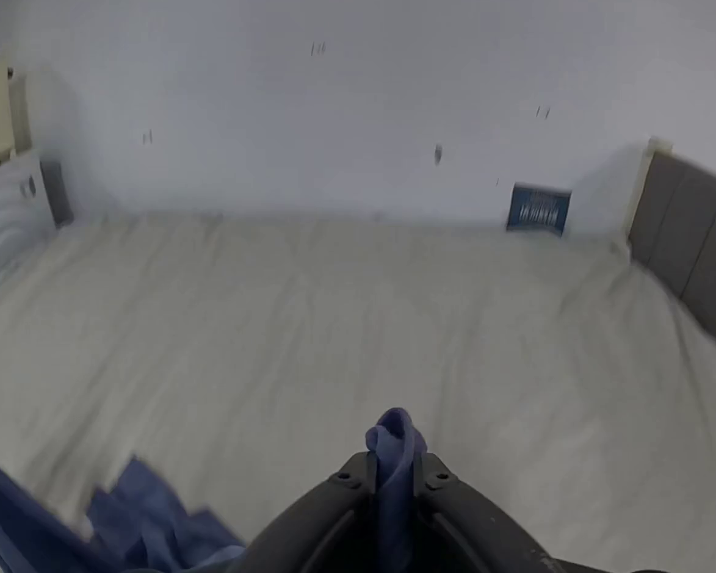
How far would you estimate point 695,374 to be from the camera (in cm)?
35.1

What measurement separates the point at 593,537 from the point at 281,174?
1.09m

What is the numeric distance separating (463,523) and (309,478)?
12.40 inches

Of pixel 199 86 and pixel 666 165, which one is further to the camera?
pixel 199 86

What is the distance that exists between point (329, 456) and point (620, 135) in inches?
41.53

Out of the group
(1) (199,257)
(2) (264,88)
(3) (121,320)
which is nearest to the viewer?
(3) (121,320)

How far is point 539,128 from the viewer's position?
0.79m

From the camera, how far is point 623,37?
0.58 metres

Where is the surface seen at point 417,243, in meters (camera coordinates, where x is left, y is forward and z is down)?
(-0.138, 0.795, -0.100)

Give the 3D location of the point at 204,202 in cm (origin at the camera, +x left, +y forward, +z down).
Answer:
(53.5, 111.6, -28.9)

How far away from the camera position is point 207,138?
99.7cm

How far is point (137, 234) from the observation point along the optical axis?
0.91 metres

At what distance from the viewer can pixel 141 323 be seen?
553mm

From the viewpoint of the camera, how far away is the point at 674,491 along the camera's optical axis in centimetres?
23.2

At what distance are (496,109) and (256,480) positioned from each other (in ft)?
3.12

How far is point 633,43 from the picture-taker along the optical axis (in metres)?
0.58

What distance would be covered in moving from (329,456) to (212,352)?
25.3cm

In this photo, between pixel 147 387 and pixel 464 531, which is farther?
pixel 147 387

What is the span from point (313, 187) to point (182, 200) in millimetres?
502

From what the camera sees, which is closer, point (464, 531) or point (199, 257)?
point (464, 531)

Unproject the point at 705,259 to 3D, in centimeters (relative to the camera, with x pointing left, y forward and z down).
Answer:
(-67.0, 44.0, -6.8)

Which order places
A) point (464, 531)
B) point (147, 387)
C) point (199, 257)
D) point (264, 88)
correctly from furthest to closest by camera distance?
1. point (264, 88)
2. point (199, 257)
3. point (147, 387)
4. point (464, 531)

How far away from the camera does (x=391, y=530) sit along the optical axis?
0.08 m
